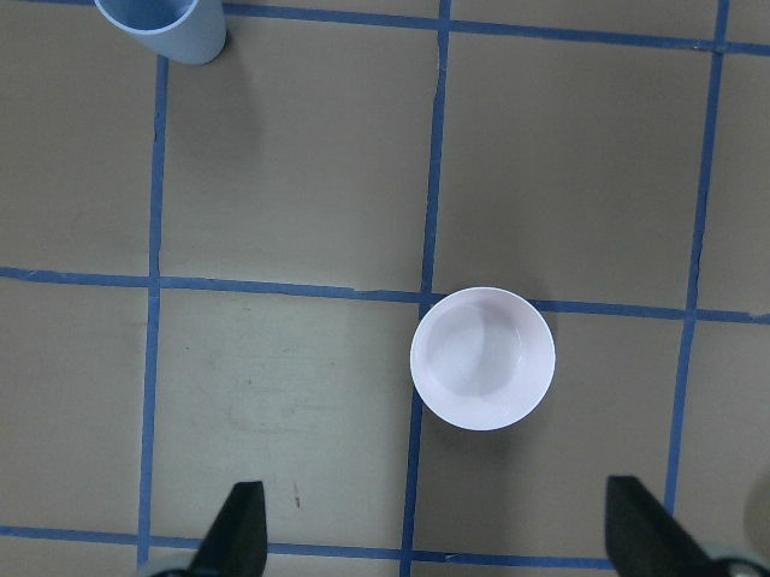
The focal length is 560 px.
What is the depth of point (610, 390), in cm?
50.8
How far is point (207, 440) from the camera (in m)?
0.509
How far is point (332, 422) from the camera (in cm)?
50.9
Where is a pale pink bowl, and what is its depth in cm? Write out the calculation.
Position in the image: (481, 356)
Edges: (410, 359), (556, 359)
Size in the image = 556 - 410 = 146 px
True size ≈ 11.9 cm
Depth = focal length × true size / size in the image = 560 × 11.9 / 146 = 45.6 cm
